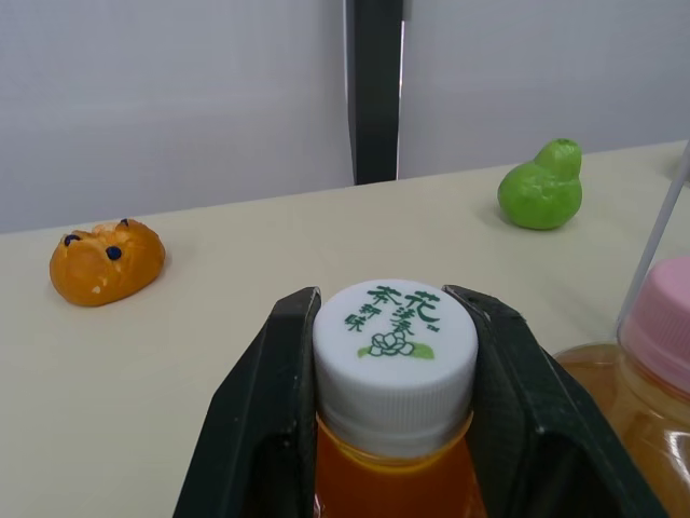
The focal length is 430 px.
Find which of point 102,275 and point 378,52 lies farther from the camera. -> Point 378,52 is the farther one.
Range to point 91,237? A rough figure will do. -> Roughly 34 centimeters.
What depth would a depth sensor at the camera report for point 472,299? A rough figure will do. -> Roughly 9 centimeters from the viewpoint.
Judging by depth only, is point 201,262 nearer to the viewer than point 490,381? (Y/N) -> N
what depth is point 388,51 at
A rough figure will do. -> 59 centimeters from the camera.
